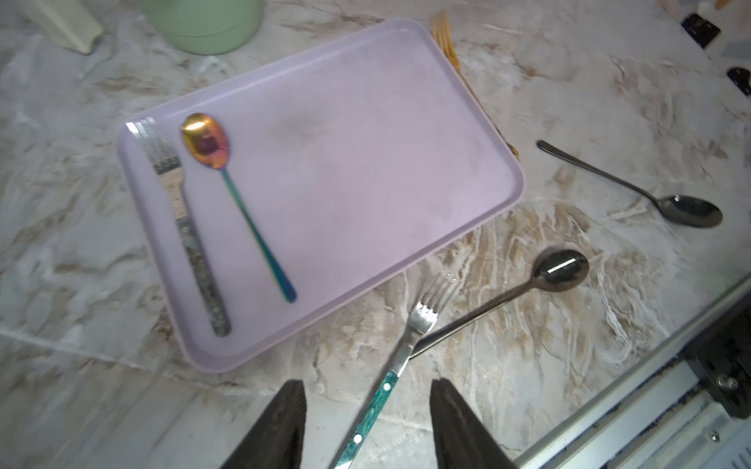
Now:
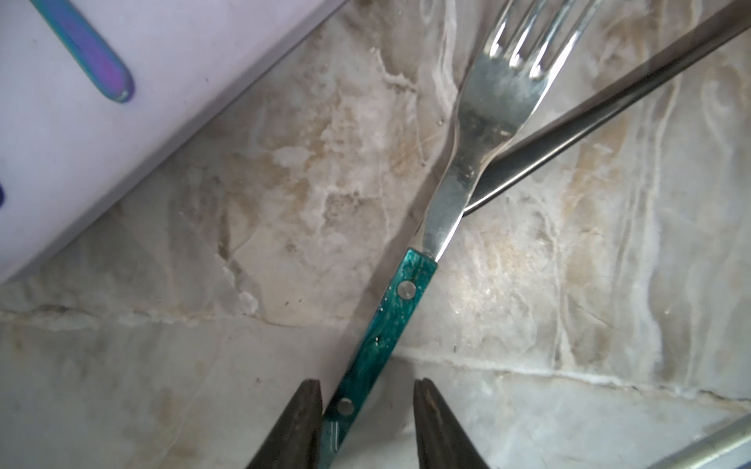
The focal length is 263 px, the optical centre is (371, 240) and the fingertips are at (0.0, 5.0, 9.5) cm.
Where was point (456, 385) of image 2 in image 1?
[404, 435]
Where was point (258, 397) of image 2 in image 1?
[316, 437]
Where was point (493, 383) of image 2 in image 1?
[419, 435]
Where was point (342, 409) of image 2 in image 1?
[356, 440]
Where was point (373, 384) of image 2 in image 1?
[370, 430]
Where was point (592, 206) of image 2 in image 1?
[453, 361]
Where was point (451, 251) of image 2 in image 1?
[404, 373]
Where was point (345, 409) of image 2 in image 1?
[357, 440]
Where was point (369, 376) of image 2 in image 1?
[368, 425]
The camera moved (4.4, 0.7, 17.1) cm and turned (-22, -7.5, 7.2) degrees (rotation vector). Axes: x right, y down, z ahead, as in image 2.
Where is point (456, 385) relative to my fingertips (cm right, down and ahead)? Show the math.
Match in image 1: (404, 435)
Lens distortion: small, but non-square pixels can throw off triangulation
Estimated depth ≈ 10.0 cm
Right of the camera ≈ 3.2 cm
Down from the camera ≈ 5.2 cm
From the fingertips = (right, down, depth) − fingertips = (3.2, 5.2, 10.0) − (0.0, 5.0, 9.5) = (3.2, 0.2, 0.5) cm
Between the fingers? maybe
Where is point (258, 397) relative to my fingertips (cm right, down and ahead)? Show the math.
Match in image 1: (316, 437)
Lens distortion: small
Without the rotation = (316, 437) rotated by (22, 7.5, -7.2) degrees = (373, 311)
Parallax in x = 373 − 258 = 115 px
Pixels from centre = 373 − 371 = 2 px
Depth = (focal length × move right − pixels from centre × move ahead) ÷ parallax = (263 × 4.4 − 2 × 17.1) ÷ 115 = (1157.2 − 34.2) ÷ 115 = 1123 ÷ 115 = 9.8 cm
Right of the camera ≈ -4.3 cm
Down from the camera ≈ 5.5 cm
From the fingertips = (right, down, depth) − fingertips = (-4.3, 5.5, 9.8) − (0.0, 5.0, 9.5) = (-4.3, 0.5, 0.3) cm
Between the fingers? maybe
